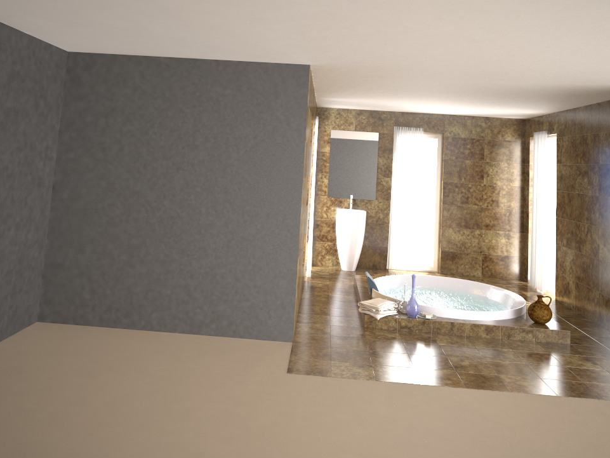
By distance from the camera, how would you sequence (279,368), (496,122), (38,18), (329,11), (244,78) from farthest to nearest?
(496,122) → (244,78) → (279,368) → (38,18) → (329,11)

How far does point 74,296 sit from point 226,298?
139 cm

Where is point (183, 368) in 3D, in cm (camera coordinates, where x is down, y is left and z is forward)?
(101, 91, 448)

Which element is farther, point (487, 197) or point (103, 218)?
point (487, 197)

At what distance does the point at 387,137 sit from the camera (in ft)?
28.7

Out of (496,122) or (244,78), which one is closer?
(244,78)

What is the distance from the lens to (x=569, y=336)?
18.9ft

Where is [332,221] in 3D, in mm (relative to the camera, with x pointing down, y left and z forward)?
(-130, -444, 8933)

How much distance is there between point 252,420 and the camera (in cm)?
374

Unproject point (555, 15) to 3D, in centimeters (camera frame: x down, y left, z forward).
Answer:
(-118, -142, 292)

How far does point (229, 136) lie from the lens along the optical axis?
5046 mm

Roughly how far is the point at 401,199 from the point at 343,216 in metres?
1.03

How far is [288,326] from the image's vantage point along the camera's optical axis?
522 cm

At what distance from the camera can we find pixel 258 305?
5.21 m

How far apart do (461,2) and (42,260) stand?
4314 mm

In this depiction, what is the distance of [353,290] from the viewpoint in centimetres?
742

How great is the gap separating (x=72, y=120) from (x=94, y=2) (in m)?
2.11

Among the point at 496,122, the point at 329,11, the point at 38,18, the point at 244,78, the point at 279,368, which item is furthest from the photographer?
the point at 496,122

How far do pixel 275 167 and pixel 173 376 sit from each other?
1.88m

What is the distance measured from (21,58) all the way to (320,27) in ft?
8.35

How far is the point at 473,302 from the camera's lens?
6884mm

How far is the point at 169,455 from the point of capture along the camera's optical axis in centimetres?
328

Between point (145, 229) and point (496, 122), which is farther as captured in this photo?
point (496, 122)
